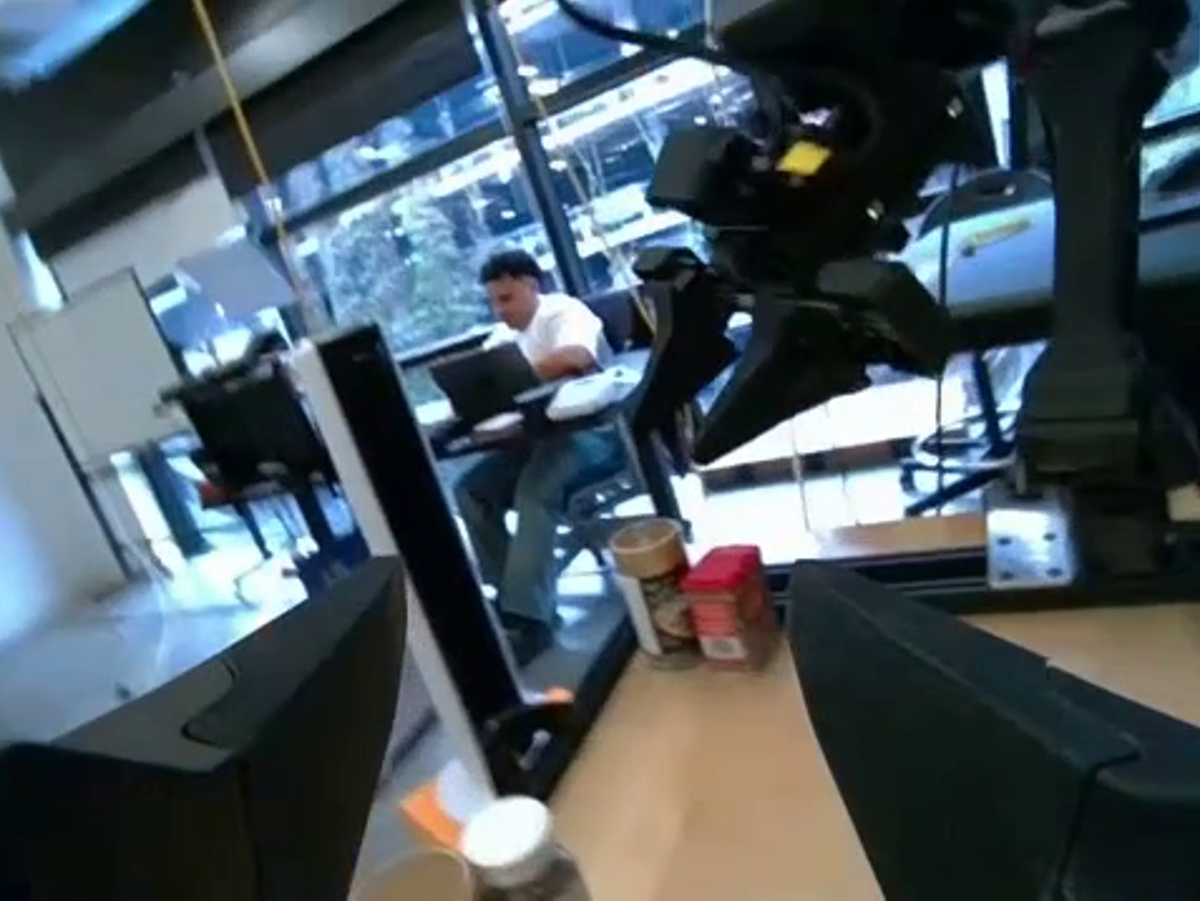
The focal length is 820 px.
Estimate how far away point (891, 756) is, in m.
0.08
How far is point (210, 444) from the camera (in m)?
2.61
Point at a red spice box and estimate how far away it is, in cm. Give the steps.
Pixel: (725, 585)
Edges: (715, 549), (745, 668)
Apparent size = sqrt((745 - 715)^2 + (668 - 549)^2) = 123 px
Physical size: about 9.3 cm
Depth = focal length * physical size / apparent size = 820 * 9.3 / 123 = 62.0 cm
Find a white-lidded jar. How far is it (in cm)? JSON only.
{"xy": [519, 859], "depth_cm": 36.8}
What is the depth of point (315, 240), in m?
3.60
